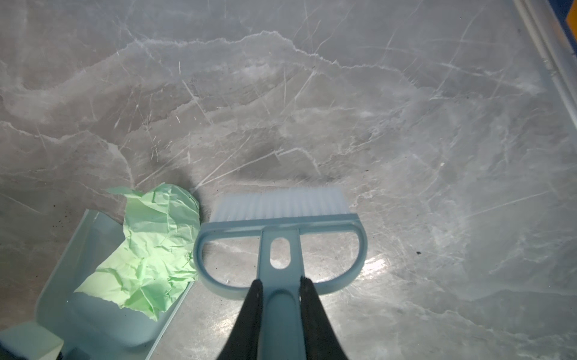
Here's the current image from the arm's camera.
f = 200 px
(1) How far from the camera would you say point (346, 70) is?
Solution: 7.2 inches.
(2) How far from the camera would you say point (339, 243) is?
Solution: 7.2 inches.
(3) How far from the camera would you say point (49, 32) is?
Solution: 8.6 inches.
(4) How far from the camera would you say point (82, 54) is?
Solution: 8.4 inches.
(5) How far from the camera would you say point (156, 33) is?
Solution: 8.0 inches.
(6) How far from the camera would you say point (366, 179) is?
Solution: 7.1 inches.
